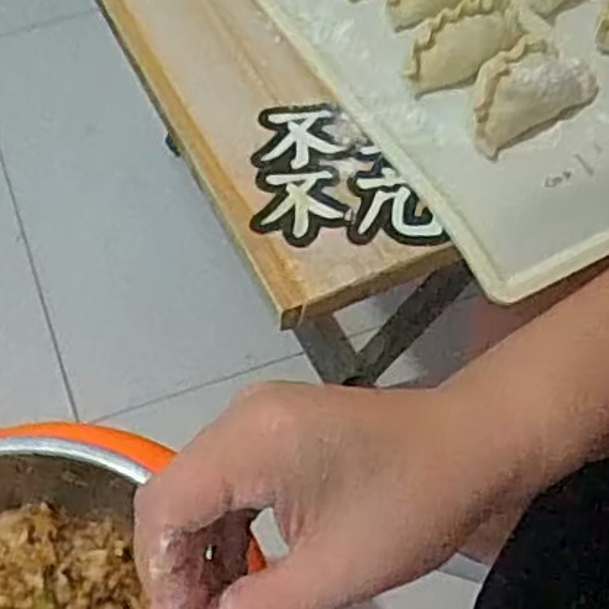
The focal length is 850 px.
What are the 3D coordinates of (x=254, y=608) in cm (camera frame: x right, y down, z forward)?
(-1.6, 9.3, 25.9)

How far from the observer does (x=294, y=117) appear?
0.361m

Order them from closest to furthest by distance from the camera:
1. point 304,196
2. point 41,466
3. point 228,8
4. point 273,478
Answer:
point 273,478 → point 304,196 → point 228,8 → point 41,466

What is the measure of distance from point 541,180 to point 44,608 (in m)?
0.319

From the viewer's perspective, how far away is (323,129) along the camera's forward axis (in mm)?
359

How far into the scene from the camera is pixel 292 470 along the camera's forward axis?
0.247 m

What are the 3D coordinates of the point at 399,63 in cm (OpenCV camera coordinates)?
(3.9, -10.2, 37.1)

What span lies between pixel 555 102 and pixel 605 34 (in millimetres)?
48

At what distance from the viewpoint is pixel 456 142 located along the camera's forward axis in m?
0.348

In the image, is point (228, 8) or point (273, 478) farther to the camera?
point (228, 8)

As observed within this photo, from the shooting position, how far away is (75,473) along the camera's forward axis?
1.502ft

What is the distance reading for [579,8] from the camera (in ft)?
1.293

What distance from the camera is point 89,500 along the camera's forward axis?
0.465m

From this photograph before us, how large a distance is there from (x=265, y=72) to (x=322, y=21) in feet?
0.133

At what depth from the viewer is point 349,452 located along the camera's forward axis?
0.253 meters

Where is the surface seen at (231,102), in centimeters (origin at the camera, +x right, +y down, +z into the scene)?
(-3.2, -8.5, 36.1)

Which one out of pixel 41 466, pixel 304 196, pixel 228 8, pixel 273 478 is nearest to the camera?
pixel 273 478

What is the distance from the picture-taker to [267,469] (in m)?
0.246

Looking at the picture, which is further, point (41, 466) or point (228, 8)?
point (41, 466)

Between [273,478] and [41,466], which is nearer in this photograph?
[273,478]

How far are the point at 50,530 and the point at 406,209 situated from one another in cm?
26.1
